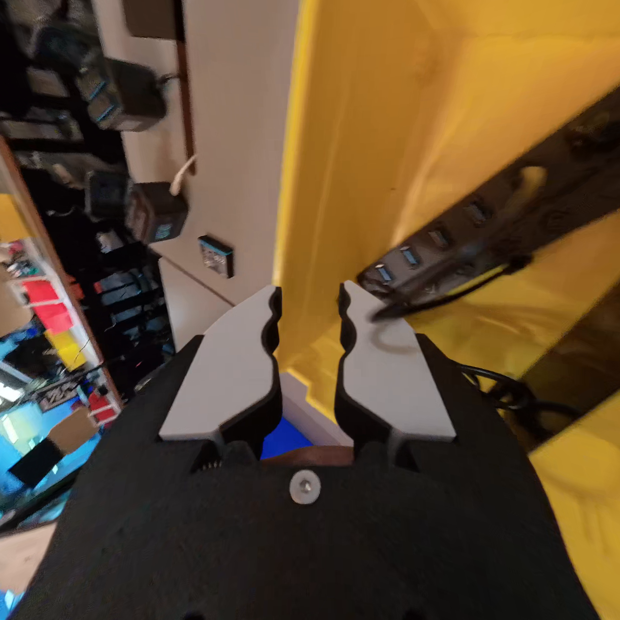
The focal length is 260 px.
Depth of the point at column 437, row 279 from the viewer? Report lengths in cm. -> I'd say 17.1 cm.
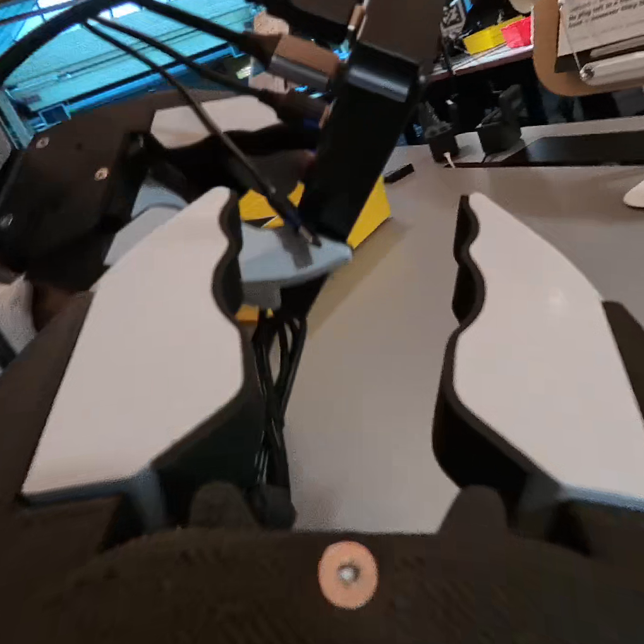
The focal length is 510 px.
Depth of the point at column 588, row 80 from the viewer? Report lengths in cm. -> I'd say 39.4 cm.
